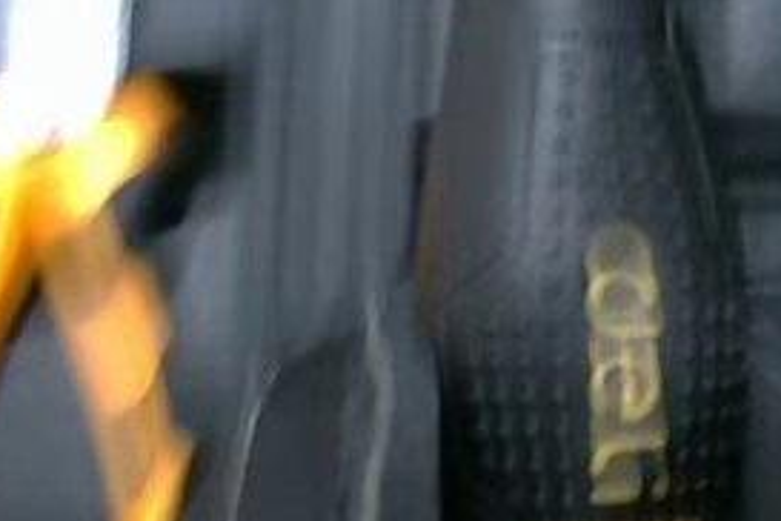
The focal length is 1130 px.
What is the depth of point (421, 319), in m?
0.08
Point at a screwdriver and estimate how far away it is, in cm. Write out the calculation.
Position in the image: (582, 307)
Opposite edges: (423, 201), (708, 172)
Apparent span = sqrt((708 - 423)^2 + (201 - 172)^2) = 286 px
True span: about 2.1 cm
Depth = focal length * true span / apparent span = 1130 * 2.1 / 286 = 8.3 cm
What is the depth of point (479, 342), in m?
0.08
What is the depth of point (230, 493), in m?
0.07
